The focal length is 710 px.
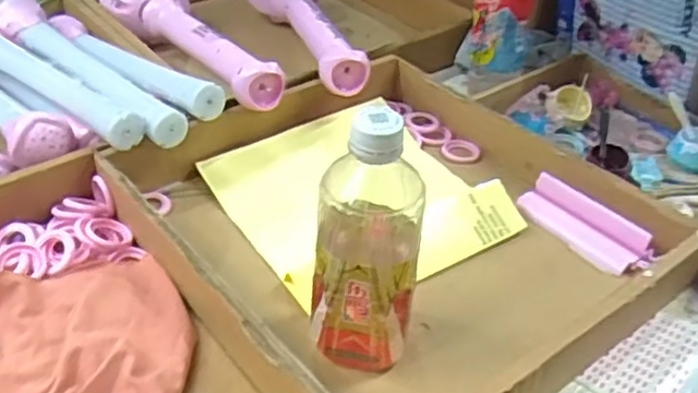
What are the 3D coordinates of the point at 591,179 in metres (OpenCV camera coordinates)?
(0.211, -0.015, 0.616)

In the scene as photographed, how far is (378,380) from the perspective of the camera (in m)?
0.479

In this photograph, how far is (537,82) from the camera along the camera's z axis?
77.2 cm

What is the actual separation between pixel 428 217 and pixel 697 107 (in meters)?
0.347

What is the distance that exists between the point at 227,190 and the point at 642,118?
45.9 cm

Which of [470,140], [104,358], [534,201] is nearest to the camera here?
[104,358]

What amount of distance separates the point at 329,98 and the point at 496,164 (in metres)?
0.177

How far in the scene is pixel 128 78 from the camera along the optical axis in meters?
0.654

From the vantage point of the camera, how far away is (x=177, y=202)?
0.628 m

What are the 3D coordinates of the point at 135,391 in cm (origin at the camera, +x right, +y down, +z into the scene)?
(-13.6, 12.4, 45.0)

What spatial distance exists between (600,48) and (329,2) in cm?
36.6

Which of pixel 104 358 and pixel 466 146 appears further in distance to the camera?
pixel 466 146

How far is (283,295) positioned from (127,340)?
0.390 feet

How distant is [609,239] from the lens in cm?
60.0

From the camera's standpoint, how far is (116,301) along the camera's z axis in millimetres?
512

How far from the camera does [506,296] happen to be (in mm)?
557

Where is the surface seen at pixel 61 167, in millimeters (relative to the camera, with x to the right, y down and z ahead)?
(-236, -24, 574)

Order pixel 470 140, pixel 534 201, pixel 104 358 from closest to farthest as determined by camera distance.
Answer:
1. pixel 104 358
2. pixel 534 201
3. pixel 470 140

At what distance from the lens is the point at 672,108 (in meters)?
0.746

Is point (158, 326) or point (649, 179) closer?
point (158, 326)

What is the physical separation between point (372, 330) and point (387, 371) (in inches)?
1.59

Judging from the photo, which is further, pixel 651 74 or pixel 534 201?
pixel 651 74

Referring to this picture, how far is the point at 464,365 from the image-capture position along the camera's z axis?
495 millimetres
